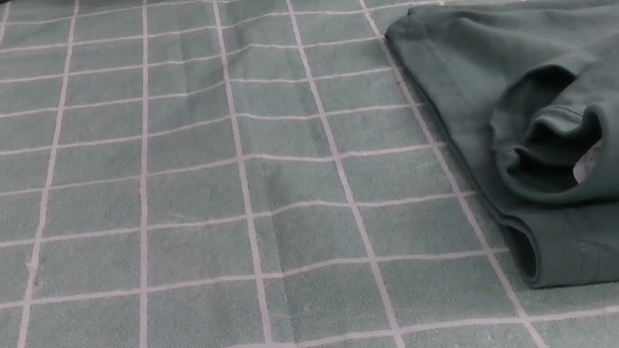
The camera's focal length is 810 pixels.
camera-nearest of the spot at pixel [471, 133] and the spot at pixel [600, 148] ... the spot at pixel [600, 148]
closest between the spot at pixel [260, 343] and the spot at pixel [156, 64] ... the spot at pixel [260, 343]
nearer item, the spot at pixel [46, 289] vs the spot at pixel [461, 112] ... the spot at pixel [46, 289]
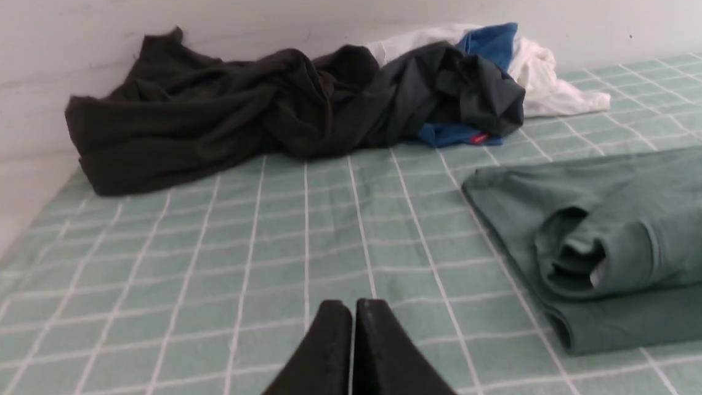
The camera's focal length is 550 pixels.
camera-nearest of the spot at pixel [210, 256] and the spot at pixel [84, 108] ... the spot at pixel [210, 256]
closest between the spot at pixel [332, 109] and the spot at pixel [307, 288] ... the spot at pixel [307, 288]
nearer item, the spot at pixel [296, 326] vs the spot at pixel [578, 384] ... the spot at pixel [578, 384]
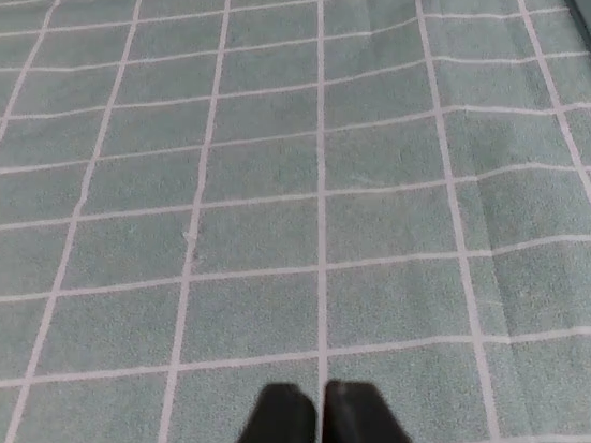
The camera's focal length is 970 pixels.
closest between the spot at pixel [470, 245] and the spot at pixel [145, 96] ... the spot at pixel [470, 245]
